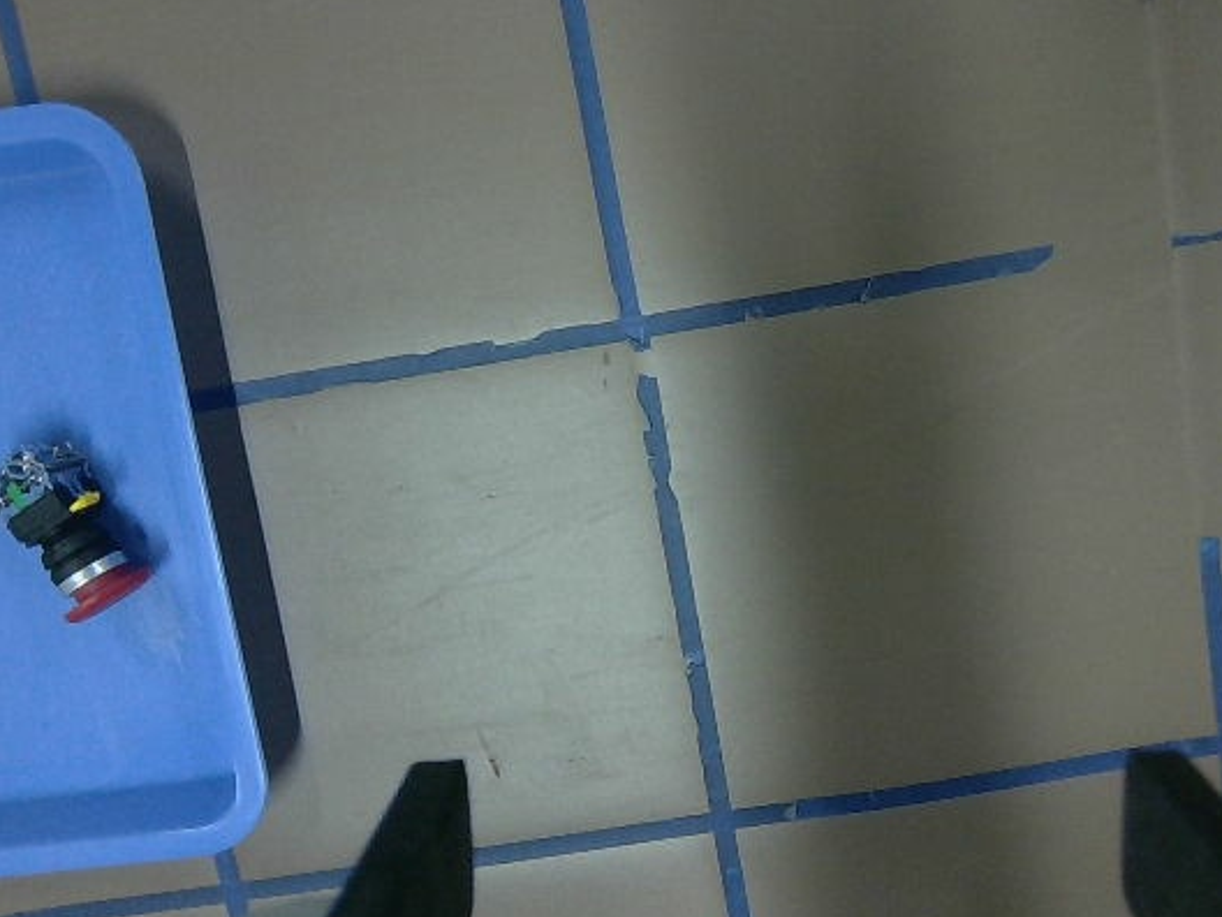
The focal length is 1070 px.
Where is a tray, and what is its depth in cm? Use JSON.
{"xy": [98, 251], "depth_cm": 46.7}
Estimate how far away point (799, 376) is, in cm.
47.7
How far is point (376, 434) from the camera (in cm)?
48.3
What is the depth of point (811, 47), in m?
0.46
